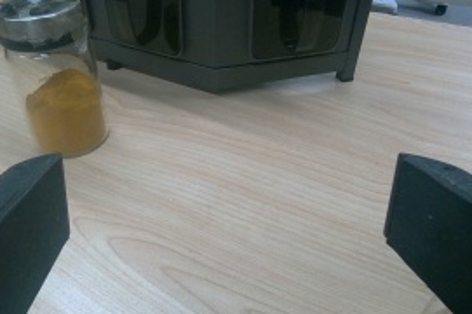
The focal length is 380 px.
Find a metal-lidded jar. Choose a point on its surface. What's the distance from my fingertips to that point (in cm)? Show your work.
Where the fingertips would meet: at (222, 174), depth ≈ 11.2 cm
Metal-lidded jar: at (40, 21), depth ≈ 22.6 cm
Forward = object depth - fingertip depth = 22.6 - 11.2 = 11.4 cm
Right of the fingertips ≈ -9.9 cm
Down from the fingertips ≈ -8.3 cm
Straight-line distance = sqrt(forward^2 + right^2 + down^2) = sqrt(11.4^2 + (-9.9)^2 + (-8.3)^2) = 17.2 cm
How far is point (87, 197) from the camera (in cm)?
25.6
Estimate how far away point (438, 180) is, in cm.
7.9
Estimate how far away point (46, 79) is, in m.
0.25
